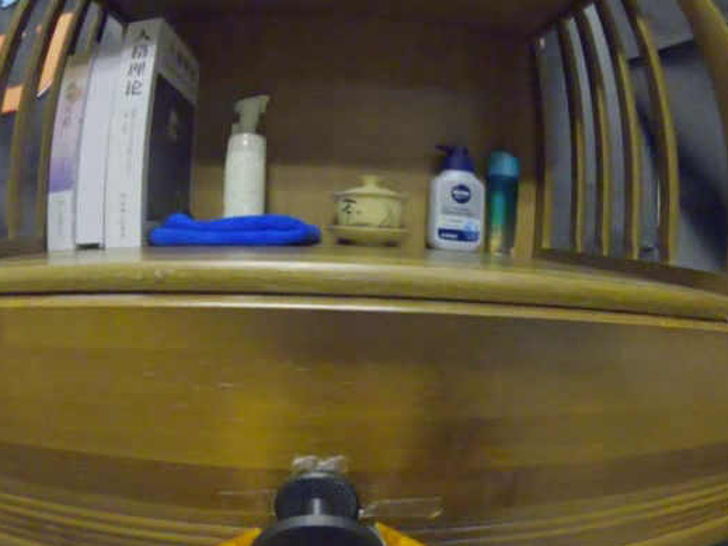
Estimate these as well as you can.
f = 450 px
does the surface at [199, 427] exceed 30 centimetres in distance from the camera
True or false?
Answer:
false
Distance to the surface at [77, 72] exceeds distance to the surface at [564, 360] by how much? Use a full sentence.
Answer:
The depth gap between the surface at [564, 360] and the farther surface at [77, 72] is 16.1 centimetres.
What's the length of the vector from the surface at [542, 157] to the surface at [108, 239]? Use a full sentence.
Answer:
The direct distance between the surface at [542, 157] and the surface at [108, 239] works out to 49.7 centimetres.
How far off is the surface at [108, 239] from whoever took this picture? Tell me briefly.
Answer:
The surface at [108, 239] sits 35.7 centimetres from the camera.
Which of the two, the surface at [418, 389] or the surface at [169, 143], is further from the camera? Use a full sentence.
Answer:
Between the surface at [169, 143] and the surface at [418, 389], the one that lies farther from the camera is the surface at [169, 143].
Are the camera and the surface at [542, 157] less than 80 centimetres apart? True or false?
Answer:
true
I'm wondering how far the surface at [418, 389] is from the surface at [77, 72]. Use a full sentence.
Answer:
Between the surface at [77, 72] and the surface at [418, 389], the distance is 45.1 centimetres.
